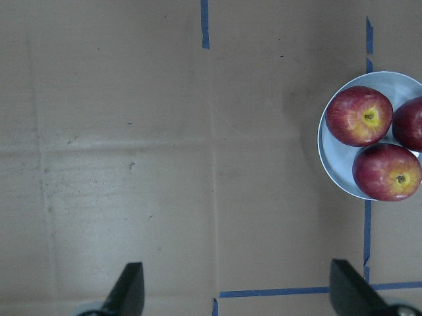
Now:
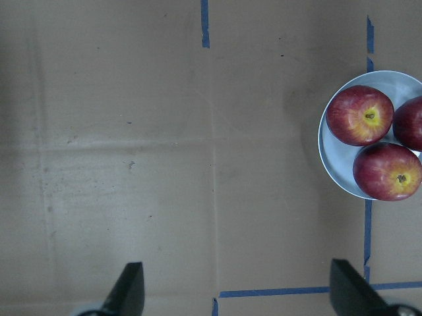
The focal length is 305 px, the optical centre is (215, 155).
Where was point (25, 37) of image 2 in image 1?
[25, 38]
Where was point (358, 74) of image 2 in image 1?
[357, 75]
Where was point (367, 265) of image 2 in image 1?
[367, 265]
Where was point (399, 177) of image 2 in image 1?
[398, 177]
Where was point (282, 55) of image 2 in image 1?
[282, 56]
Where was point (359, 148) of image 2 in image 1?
[359, 148]
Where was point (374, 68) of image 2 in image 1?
[373, 69]
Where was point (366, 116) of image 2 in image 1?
[365, 116]
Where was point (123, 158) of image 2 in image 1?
[123, 159]
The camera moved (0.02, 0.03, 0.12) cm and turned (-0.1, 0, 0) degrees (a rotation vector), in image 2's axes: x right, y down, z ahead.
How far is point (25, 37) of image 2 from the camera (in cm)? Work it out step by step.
In image 1: (25, 38)
Lens distortion: small
Corrected for the turn = (25, 38) rotated by (0.1, 0, 0) degrees = (25, 37)
Parallax in x = 25 - 25 = 0 px, too small to triangulate
Depth by eye ~ 42.3 cm
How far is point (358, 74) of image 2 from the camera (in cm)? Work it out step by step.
In image 1: (357, 75)
Lens distortion: small
Corrected for the turn = (357, 75) rotated by (0.1, 0, 0) degrees = (357, 74)
Parallax in x = 357 - 358 = -1 px, too small to triangulate
Depth by eye ~ 43.9 cm
